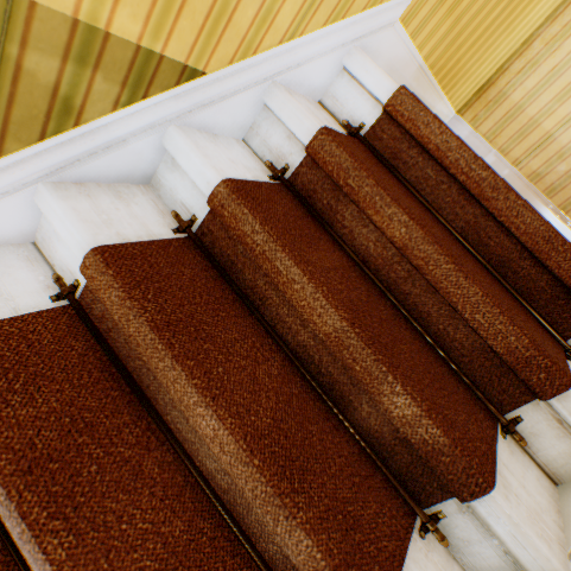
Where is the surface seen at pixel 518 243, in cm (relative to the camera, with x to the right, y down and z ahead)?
(82, -14, 142)

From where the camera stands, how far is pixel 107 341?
40.6 inches

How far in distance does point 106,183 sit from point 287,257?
0.62m

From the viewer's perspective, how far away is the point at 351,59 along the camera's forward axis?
155cm

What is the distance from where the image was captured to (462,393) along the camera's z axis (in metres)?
1.18

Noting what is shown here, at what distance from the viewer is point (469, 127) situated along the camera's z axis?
334 cm

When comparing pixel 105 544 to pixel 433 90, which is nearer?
pixel 105 544

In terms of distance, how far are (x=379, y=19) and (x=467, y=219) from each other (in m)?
0.82

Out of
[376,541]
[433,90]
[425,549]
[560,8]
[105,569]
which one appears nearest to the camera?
[105,569]

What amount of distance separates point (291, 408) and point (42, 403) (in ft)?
1.99

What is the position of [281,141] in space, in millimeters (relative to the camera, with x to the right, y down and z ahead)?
(-19, -513, 1426)

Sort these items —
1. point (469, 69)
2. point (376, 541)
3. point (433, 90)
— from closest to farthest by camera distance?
point (376, 541), point (433, 90), point (469, 69)

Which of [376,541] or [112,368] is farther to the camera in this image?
[112,368]

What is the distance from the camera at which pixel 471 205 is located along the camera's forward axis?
147cm

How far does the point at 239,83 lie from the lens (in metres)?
1.26

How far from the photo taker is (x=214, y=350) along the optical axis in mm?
958

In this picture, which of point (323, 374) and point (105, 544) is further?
point (323, 374)

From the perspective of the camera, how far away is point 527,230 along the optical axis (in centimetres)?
137

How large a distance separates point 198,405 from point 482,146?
335cm

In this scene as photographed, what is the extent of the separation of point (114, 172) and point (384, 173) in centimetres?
92

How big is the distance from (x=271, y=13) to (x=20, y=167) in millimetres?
808

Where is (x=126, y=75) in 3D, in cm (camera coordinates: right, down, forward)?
(-40, -52, 96)

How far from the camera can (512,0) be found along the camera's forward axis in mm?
2326
